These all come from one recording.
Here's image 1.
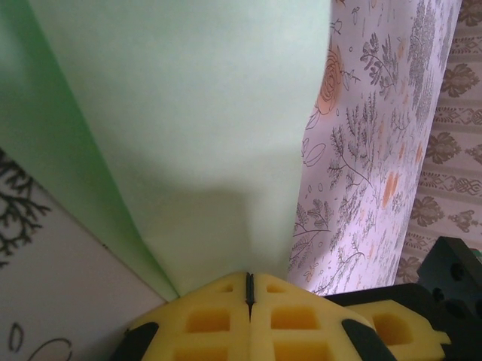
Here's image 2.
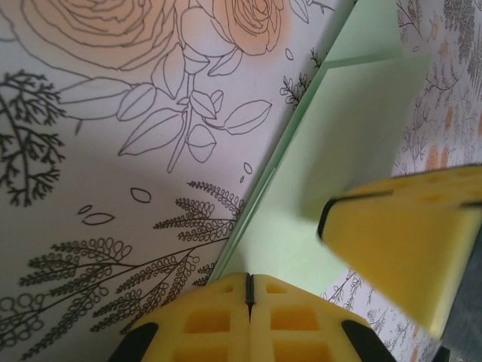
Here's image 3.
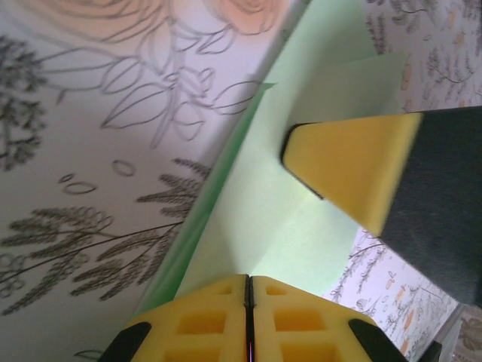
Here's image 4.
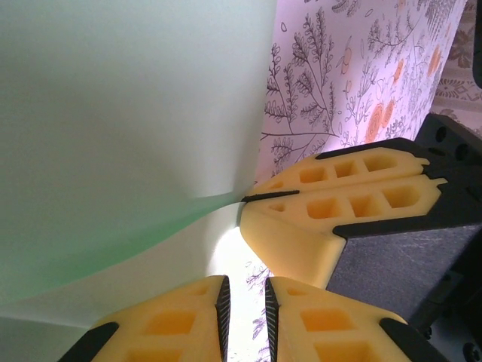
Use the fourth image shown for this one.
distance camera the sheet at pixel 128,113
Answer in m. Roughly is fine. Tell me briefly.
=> That's 0.07 meters.
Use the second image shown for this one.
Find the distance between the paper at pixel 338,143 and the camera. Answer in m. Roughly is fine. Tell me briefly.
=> Looks like 0.12 meters.
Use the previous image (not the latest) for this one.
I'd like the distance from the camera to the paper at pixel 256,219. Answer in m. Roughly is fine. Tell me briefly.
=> Somewhere near 0.10 meters.
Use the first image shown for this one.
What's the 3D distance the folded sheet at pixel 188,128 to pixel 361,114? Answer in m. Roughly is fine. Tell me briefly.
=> Straight line: 0.14 meters.
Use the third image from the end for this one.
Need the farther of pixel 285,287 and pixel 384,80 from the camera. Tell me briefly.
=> Pixel 384,80 is further away.
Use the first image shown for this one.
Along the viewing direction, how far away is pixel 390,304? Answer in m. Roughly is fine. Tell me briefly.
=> That's 0.10 meters.
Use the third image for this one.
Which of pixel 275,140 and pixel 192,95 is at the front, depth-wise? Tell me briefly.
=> I'd say pixel 192,95.
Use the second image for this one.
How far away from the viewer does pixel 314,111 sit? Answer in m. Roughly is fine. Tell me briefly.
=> 0.11 meters.
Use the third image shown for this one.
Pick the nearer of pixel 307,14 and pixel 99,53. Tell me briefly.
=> That would be pixel 99,53.
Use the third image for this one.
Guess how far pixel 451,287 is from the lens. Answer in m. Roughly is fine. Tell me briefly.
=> That's 0.08 meters.
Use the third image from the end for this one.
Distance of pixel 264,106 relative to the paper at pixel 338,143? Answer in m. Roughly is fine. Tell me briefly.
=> 0.05 meters or so.
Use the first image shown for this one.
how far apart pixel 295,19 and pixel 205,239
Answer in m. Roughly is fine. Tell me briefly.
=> It's about 0.07 meters.
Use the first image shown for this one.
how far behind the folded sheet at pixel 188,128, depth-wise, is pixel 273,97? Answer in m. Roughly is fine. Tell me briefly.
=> Around 0.02 meters, I think.
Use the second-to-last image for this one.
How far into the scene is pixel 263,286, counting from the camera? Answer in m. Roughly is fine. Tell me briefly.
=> I'd estimate 0.08 meters.
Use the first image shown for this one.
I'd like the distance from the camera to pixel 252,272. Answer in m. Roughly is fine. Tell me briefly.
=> Estimated at 0.10 meters.
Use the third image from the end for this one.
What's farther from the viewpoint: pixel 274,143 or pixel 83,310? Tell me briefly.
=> Pixel 274,143, by depth.
